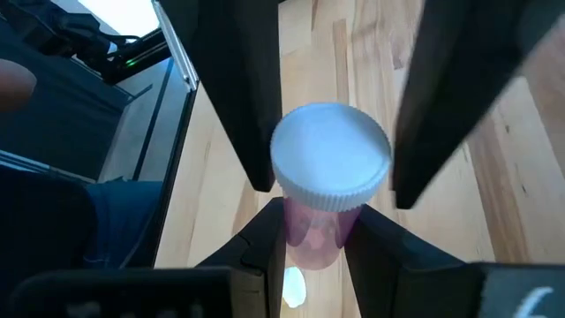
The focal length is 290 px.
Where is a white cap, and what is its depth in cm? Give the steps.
Location: (330, 147)
Endpoints: (272, 157), (390, 157)
Span in pixels = 390 - 272 = 118 px
Actual span ~ 2.6 cm
Depth = focal length * actual span / span in pixels = 290 * 2.6 / 118 = 6.4 cm
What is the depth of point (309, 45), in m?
0.333
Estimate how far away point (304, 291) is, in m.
0.219
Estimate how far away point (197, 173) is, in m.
0.339
